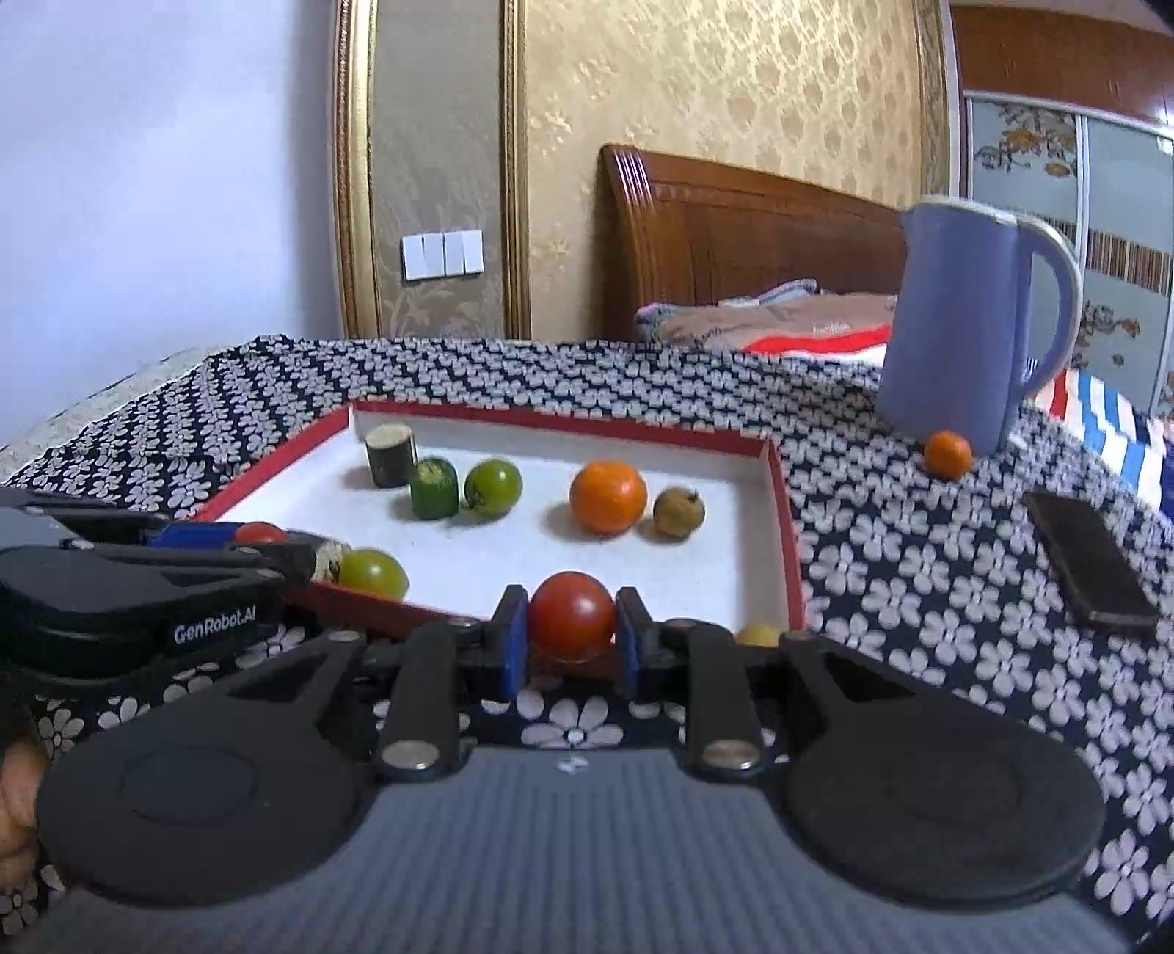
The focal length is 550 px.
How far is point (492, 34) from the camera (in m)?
0.90
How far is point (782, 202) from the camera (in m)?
1.48
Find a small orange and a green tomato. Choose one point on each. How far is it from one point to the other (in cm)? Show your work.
Small orange: pixel (609, 494), depth ≈ 29.5 cm
Green tomato: pixel (495, 481), depth ≈ 31.2 cm
Difference across the image ≈ 6.4 cm
Depth difference = 31.2 - 29.5 = 1.7 cm
Distance = sqrt(difference across the image^2 + depth difference^2) = sqrt(6.4^2 + 1.7^2) = 6.6 cm
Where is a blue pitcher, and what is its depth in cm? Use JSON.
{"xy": [955, 356], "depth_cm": 39.9}
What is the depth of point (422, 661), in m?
0.08
